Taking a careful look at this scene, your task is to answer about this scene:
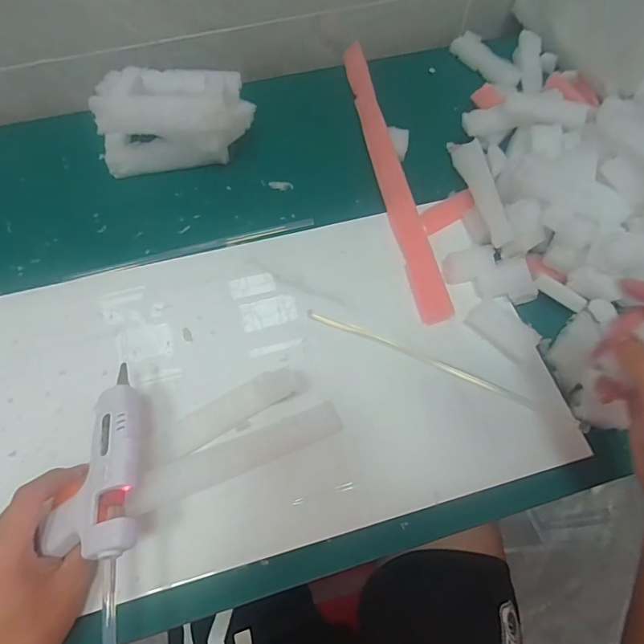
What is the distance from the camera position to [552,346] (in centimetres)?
44.1

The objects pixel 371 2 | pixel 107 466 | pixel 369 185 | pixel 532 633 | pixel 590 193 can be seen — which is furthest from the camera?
pixel 532 633

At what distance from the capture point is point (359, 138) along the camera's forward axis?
559 mm

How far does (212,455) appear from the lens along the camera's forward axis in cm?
38.6

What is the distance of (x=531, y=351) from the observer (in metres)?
0.421

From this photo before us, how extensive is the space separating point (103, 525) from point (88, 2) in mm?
577

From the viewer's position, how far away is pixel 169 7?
0.535m

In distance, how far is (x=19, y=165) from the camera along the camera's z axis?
544mm

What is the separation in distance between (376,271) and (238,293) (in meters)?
0.143

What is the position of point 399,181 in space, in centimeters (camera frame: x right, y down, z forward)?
(8.7, -15.8, 50.8)

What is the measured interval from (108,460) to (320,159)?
1.328ft

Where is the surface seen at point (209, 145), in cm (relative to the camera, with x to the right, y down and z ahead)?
(-12.2, -19.1, 49.1)

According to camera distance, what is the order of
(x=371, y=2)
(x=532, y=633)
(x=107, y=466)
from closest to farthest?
(x=107, y=466) < (x=371, y=2) < (x=532, y=633)

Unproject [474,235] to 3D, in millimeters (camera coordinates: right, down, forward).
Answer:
(162, -92, 480)

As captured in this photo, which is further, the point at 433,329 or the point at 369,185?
the point at 369,185

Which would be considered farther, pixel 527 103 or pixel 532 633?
pixel 532 633

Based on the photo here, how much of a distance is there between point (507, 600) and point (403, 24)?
767 millimetres

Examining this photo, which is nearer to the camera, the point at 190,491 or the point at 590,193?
the point at 190,491

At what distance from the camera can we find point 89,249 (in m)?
0.494

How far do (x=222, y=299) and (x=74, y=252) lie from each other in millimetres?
180

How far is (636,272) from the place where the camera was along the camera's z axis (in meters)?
0.434

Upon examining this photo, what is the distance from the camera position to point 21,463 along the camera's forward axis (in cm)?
38.1

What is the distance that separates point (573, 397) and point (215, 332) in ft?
1.100
